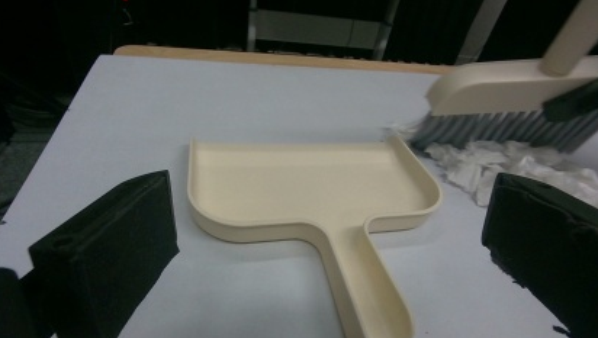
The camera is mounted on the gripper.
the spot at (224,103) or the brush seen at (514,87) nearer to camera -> The brush seen at (514,87).
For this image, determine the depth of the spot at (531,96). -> 0.225 m.
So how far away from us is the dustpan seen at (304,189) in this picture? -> 0.229 m.
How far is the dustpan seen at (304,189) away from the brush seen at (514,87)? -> 0.164 m.
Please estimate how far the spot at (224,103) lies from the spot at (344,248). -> 0.195 m.
